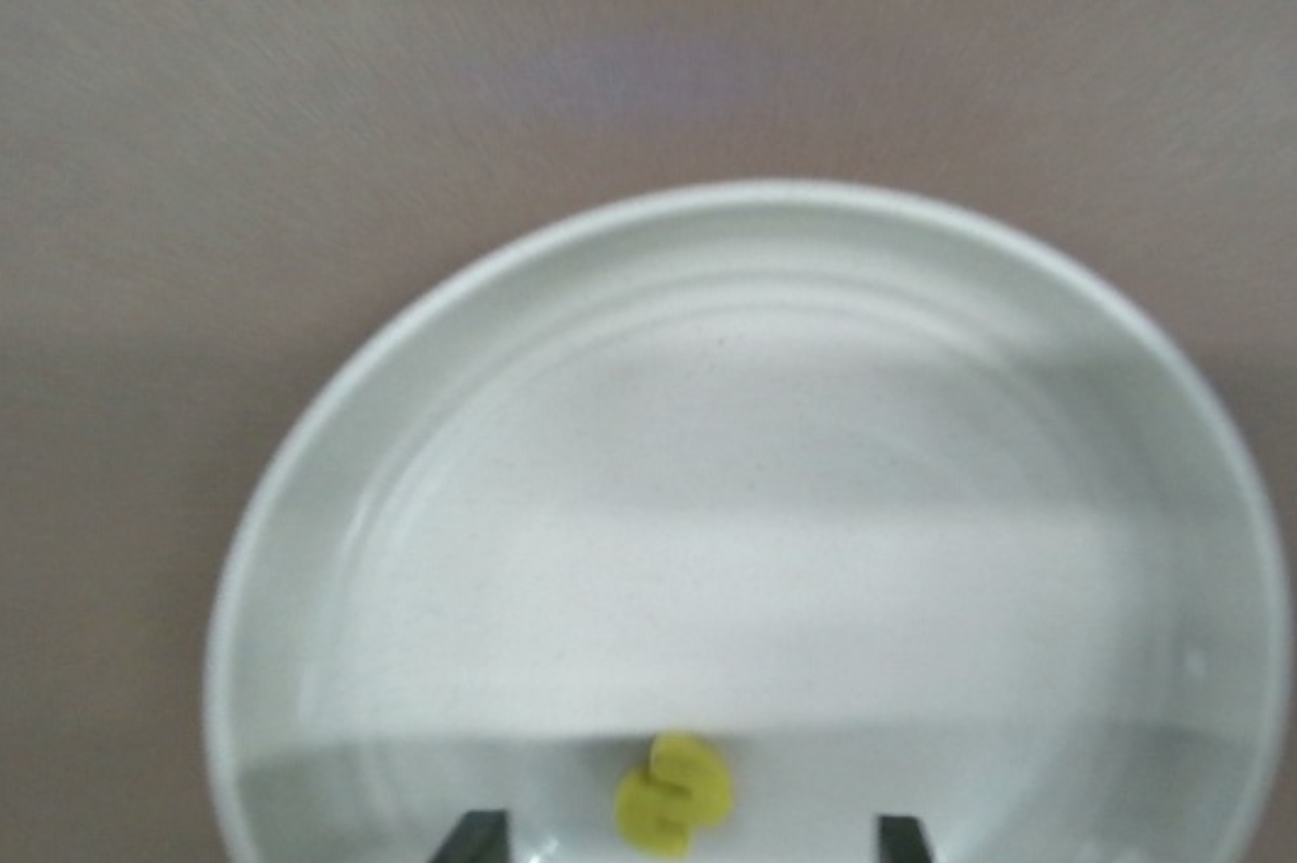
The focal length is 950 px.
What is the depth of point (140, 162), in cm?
16.1
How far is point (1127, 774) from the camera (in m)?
0.20
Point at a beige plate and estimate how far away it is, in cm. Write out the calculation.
Location: (1144, 442)
Edges: (208, 641), (1290, 641)
Size in the image = 1290 - 208 = 1082 px
Actual size: about 19.6 cm
Distance = focal length * actual size / size in the image = 950 * 19.6 / 1082 = 17.2 cm
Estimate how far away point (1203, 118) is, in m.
0.18
